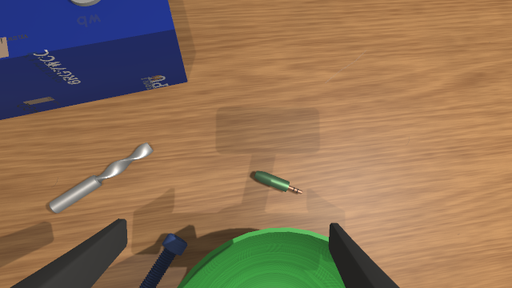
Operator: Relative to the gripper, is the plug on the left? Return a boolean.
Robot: False
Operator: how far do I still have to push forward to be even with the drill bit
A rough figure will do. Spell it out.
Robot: Four inches
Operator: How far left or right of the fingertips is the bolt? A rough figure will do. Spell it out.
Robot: Left: two inches
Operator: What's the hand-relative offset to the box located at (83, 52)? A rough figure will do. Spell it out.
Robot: Left: four inches, up: four inches, forward: three inches
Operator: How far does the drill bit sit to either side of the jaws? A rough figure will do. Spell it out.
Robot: Left: five inches
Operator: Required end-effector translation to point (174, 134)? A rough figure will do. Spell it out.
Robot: Left: two inches, up: one inch, forward: five inches
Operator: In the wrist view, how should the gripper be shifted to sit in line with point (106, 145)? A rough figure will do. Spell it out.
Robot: Left: five inches, up: one inch
